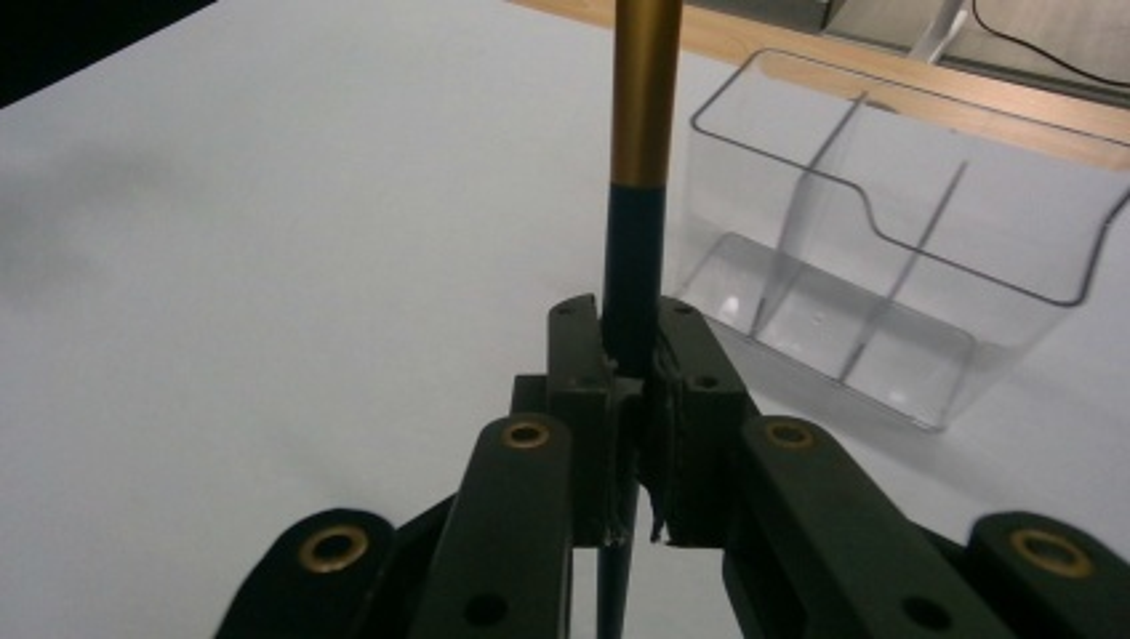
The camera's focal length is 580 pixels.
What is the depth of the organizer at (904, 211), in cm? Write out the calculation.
Real span ≈ 11.7 cm
Edge pixels: (849, 387), (928, 94)
Apparent span = √((928 − 849)² + (387 − 94)²) = 303 px
Distance from the camera = focal length × real span ÷ apparent span = 580 × 11.7 ÷ 303 = 22.4 cm
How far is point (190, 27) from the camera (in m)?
0.495
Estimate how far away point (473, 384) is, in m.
0.266
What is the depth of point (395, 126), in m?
0.390
